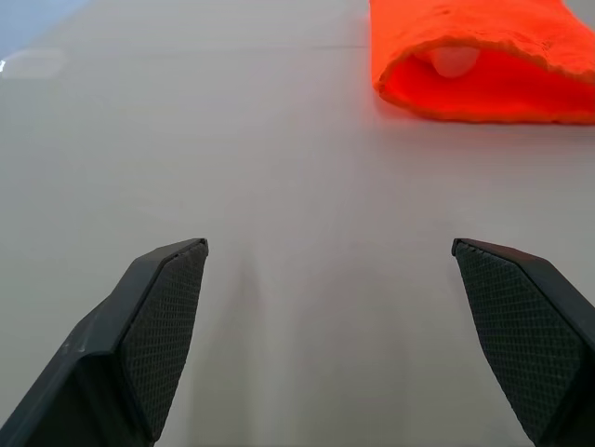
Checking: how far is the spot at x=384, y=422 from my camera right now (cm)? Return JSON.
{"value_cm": 9.5}
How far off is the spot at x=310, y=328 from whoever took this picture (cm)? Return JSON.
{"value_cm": 11.6}
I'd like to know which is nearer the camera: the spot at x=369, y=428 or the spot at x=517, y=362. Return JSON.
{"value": "spot at x=517, y=362"}
